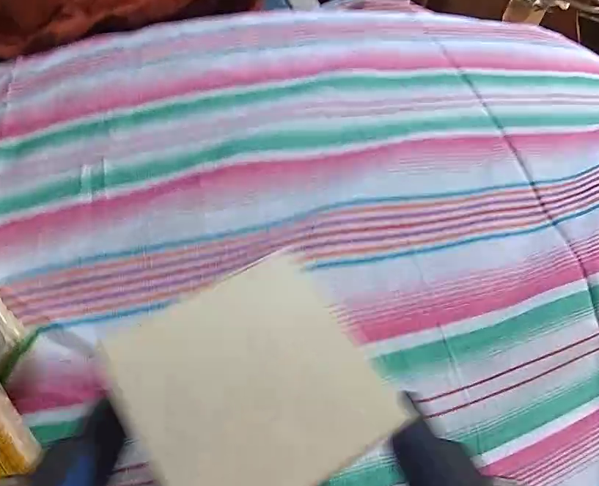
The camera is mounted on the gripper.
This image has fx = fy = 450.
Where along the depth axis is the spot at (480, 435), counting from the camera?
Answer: 7 inches
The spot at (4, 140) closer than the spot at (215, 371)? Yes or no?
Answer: No
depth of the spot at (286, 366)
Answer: 4 inches
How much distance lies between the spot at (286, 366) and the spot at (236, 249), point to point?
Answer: 5 inches
